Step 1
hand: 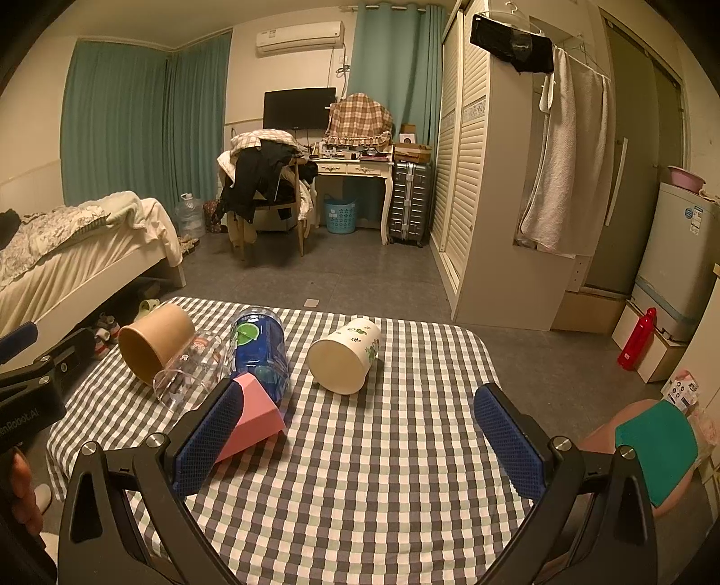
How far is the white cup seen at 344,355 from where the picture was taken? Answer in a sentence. The image puts the white cup seen at 344,355 at a depth of 0.29 m.
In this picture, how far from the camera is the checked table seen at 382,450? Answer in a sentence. The camera sees the checked table seen at 382,450 at a depth of 0.25 m.
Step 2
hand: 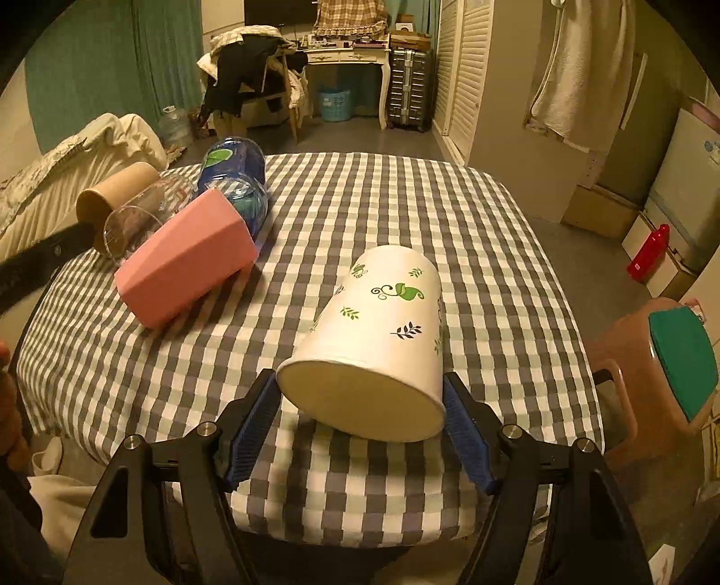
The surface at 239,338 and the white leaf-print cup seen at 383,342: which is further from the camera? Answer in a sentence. Given the surface at 239,338 and the white leaf-print cup seen at 383,342, the farther one from the lens is the surface at 239,338.
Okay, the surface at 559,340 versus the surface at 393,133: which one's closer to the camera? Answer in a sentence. In this photo, of the surface at 559,340 and the surface at 393,133, the one closer to the camera is the surface at 559,340.
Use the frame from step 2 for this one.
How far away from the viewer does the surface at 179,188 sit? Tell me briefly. The surface at 179,188 is at a depth of 0.21 m.
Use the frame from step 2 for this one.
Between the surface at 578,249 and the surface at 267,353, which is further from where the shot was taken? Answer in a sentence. Between the surface at 267,353 and the surface at 578,249, the object deeper in the scene is the surface at 578,249.
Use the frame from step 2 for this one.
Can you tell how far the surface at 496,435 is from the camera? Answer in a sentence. The camera sees the surface at 496,435 at a depth of 0.07 m.
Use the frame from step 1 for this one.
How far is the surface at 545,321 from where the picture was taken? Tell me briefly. The depth of the surface at 545,321 is 1.32 m.
